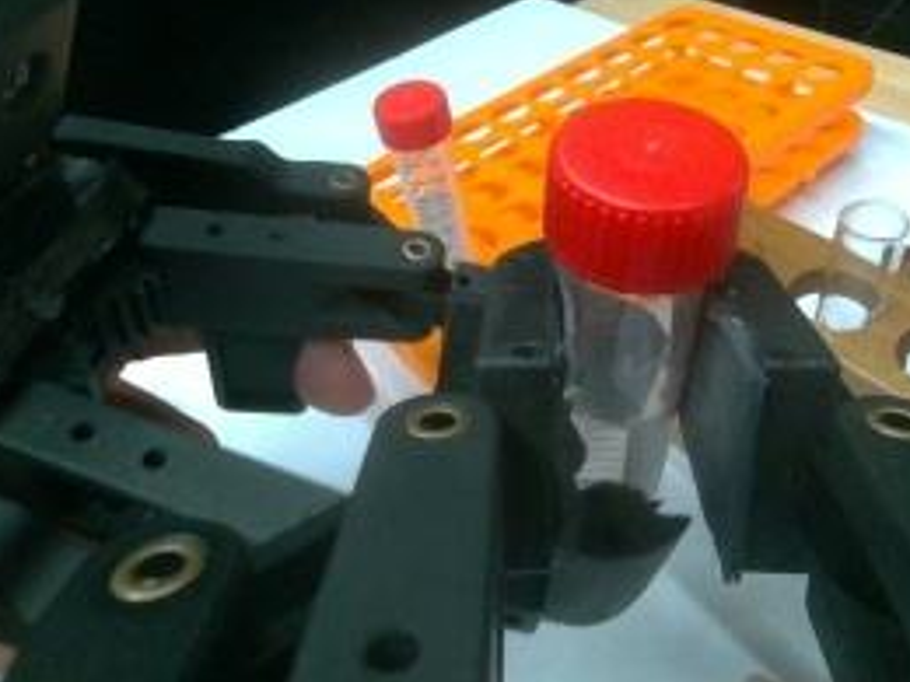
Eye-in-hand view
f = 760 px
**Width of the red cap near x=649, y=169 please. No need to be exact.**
I'd put it at 2 centimetres.

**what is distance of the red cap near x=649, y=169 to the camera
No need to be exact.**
It's roughly 7 centimetres from the lens.

